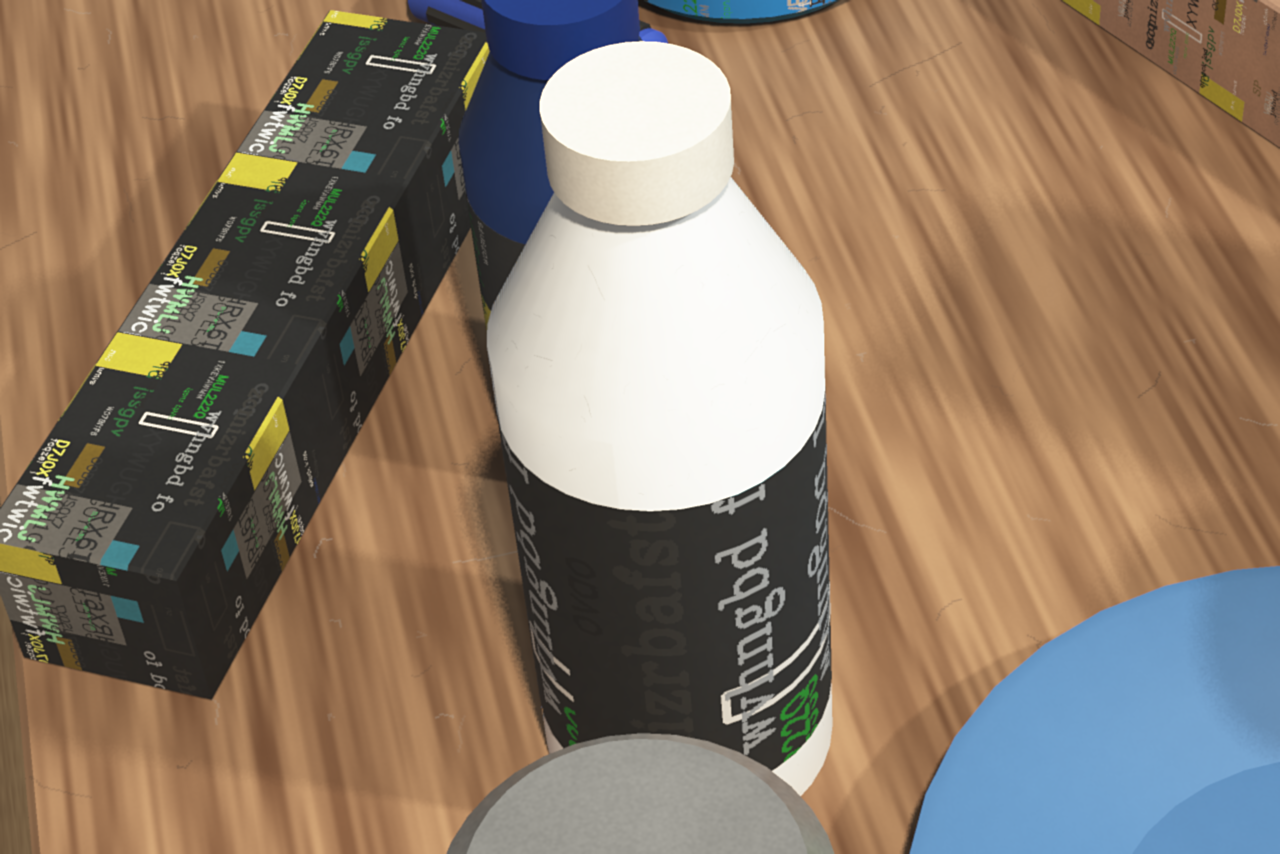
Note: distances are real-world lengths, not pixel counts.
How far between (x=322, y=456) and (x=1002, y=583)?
14.9 cm

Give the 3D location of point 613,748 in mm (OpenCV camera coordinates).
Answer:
(-4, 43, 344)

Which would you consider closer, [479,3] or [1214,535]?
[1214,535]

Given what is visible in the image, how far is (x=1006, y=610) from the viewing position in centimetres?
53.0

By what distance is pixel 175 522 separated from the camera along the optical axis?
510 millimetres

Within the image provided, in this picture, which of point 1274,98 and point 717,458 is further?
point 1274,98

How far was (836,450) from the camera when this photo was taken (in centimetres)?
56.5

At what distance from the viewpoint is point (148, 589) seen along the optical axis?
1.658 ft

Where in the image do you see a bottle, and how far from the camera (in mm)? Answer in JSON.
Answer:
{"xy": [665, 427], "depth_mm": 416}

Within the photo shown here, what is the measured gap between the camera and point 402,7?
0.692 meters

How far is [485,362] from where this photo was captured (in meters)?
0.593

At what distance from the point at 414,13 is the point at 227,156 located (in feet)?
0.215

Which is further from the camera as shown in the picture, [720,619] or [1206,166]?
[1206,166]

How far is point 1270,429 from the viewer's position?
0.561 meters

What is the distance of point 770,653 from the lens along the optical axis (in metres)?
0.463

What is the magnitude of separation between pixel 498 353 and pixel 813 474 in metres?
0.060

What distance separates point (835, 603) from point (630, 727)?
7.8cm

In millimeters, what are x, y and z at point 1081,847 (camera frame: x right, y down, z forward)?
(82, 78, 478)
